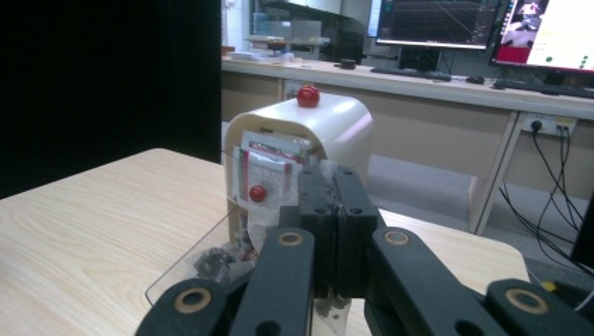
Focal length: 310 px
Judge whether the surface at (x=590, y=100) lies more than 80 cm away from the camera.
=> Yes
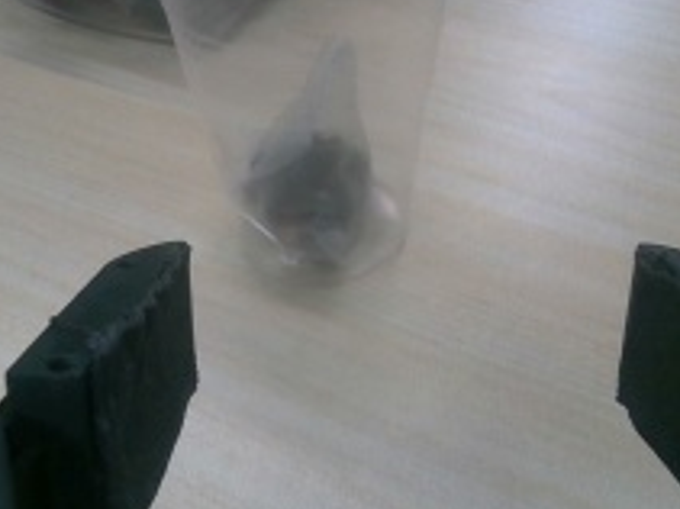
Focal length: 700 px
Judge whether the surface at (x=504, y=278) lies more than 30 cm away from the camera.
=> No
